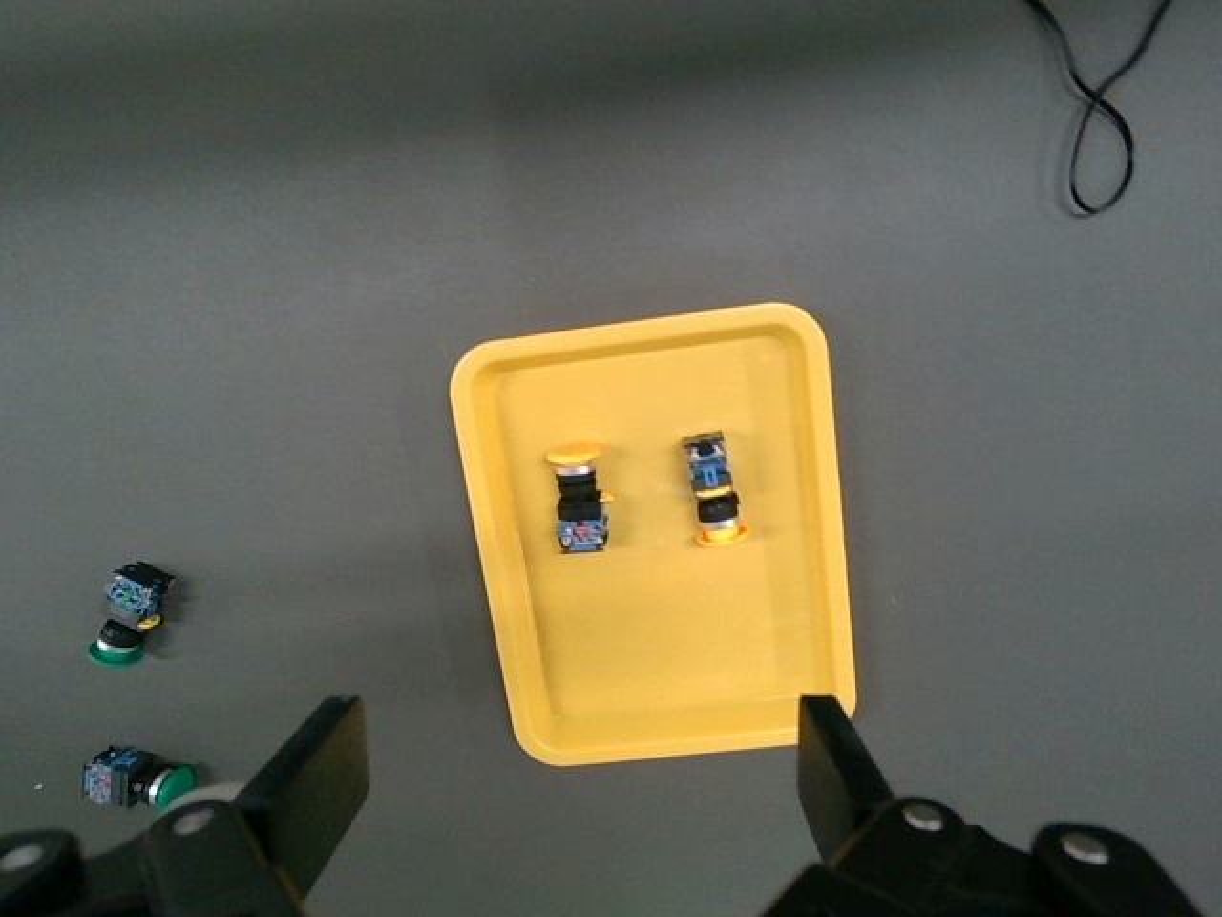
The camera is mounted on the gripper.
### Verify: width of the yellow tray > 21 in? Yes or no?
No.

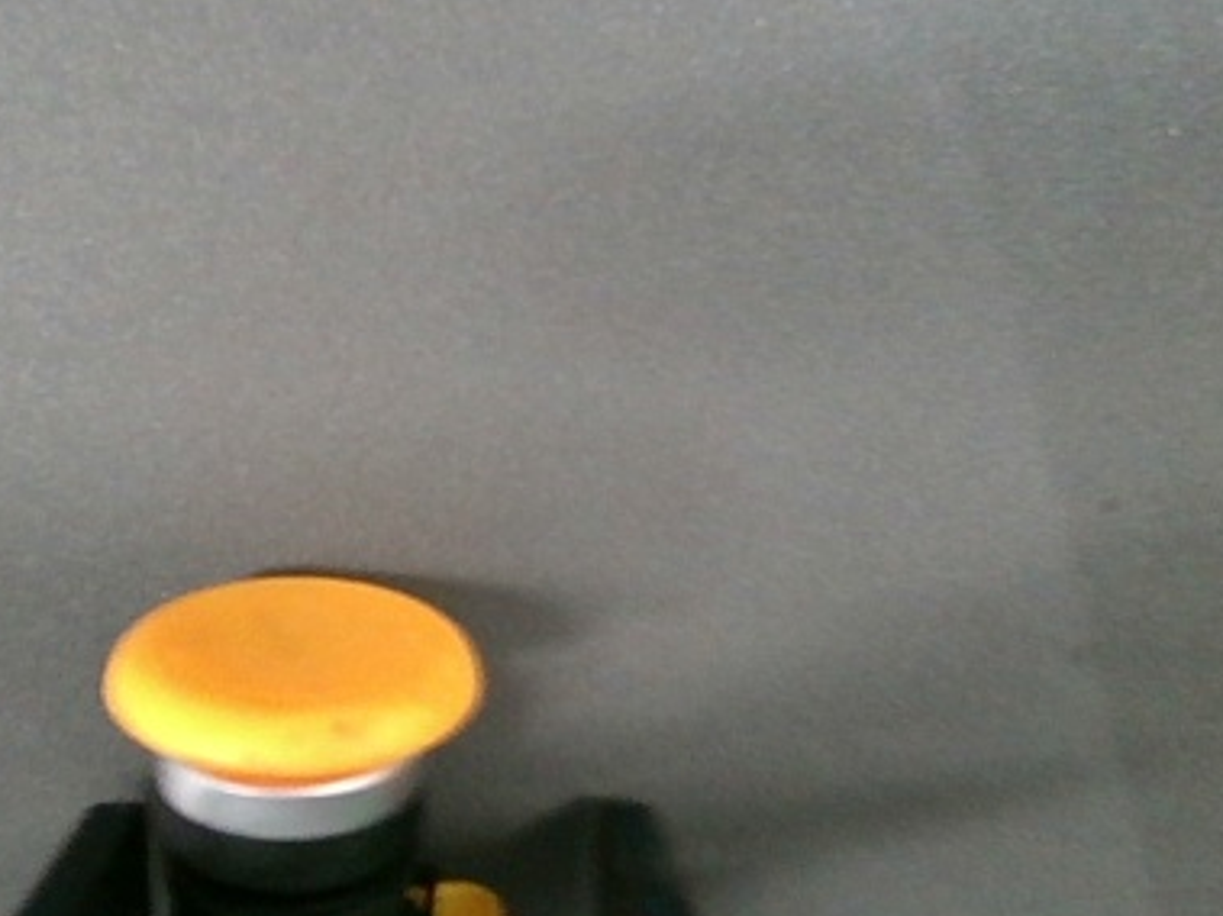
### Verify: width of the yellow button at pixel column 272, row 678 > 3 in? Yes or no?
No.

